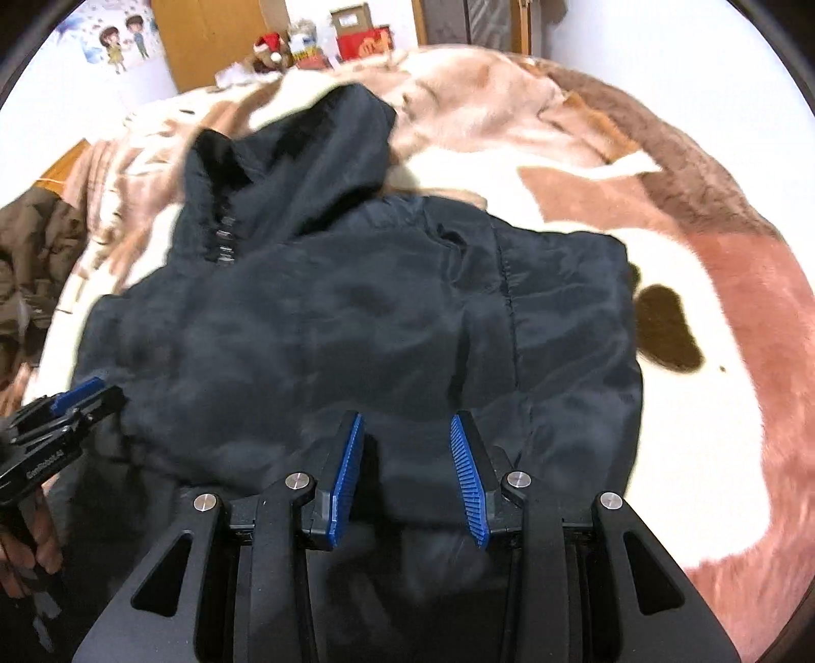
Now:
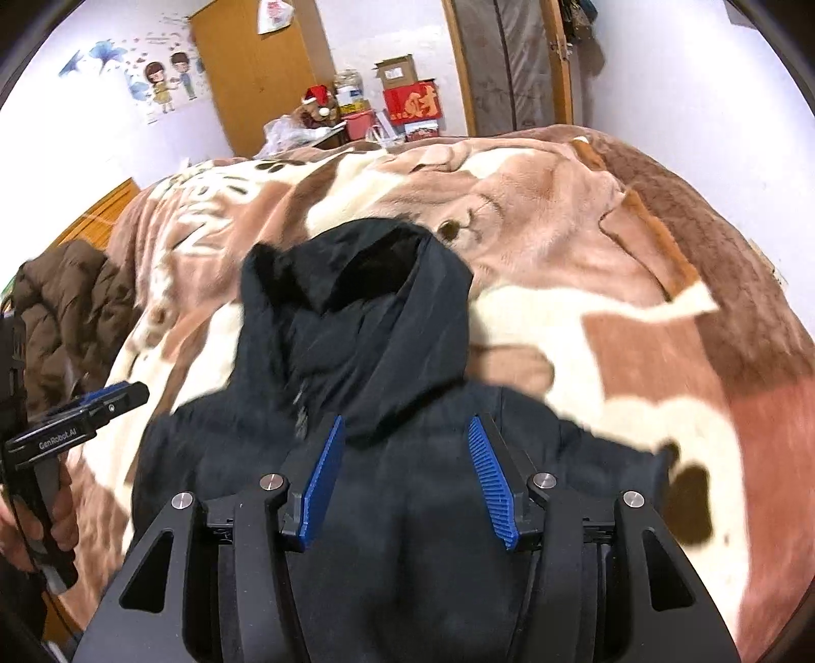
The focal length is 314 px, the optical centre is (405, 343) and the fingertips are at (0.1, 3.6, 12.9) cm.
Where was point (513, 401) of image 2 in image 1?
[438, 206]
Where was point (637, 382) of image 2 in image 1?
[579, 213]
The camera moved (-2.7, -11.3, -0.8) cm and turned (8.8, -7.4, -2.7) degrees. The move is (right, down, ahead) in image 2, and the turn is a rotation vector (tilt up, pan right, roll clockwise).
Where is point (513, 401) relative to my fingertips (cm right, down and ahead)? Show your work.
In image 1: (438, 206)
Lens distortion: too large to triangulate
Estimated depth ≈ 22.8 cm
Right of the camera ≈ 8.3 cm
Down from the camera ≈ 4.4 cm
Offset = (right, down, depth) − fingertips = (8.3, 4.4, 22.8) − (0.1, 3.6, 12.9) = (8.2, 0.8, 9.9) cm
Is that point where the fingertips would close? no
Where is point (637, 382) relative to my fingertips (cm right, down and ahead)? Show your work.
In image 1: (579, 213)
Lens distortion: too large to triangulate
Estimated depth ≈ 23.9 cm
Right of the camera ≈ 22.2 cm
Down from the camera ≈ 3.7 cm
Offset = (right, down, depth) − fingertips = (22.2, 3.7, 23.9) − (0.1, 3.6, 12.9) = (22.1, 0.1, 11.0) cm
Is that point where the fingertips would close? no
